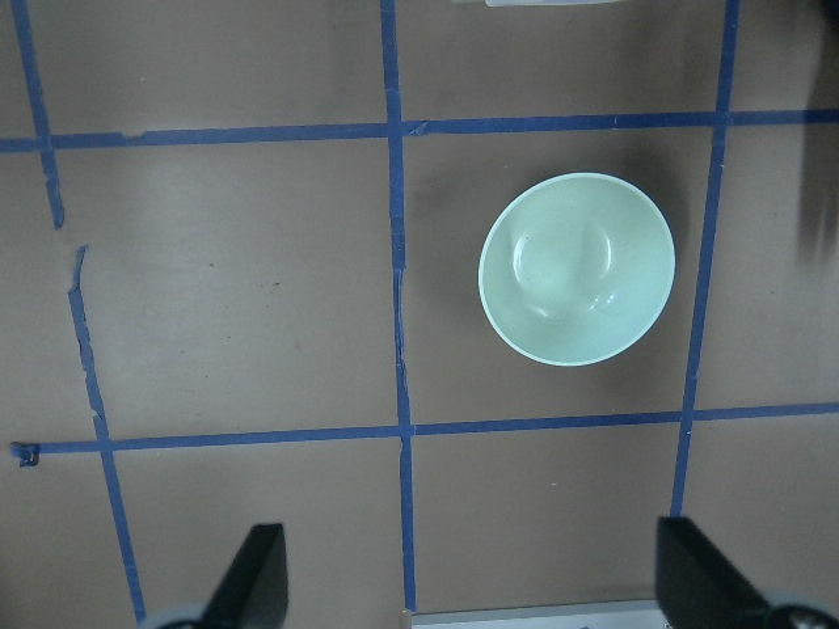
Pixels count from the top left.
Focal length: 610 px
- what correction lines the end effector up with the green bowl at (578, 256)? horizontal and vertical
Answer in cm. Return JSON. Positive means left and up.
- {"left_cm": -10.6, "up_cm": 6.8}
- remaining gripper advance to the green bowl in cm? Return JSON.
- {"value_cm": 31.4}
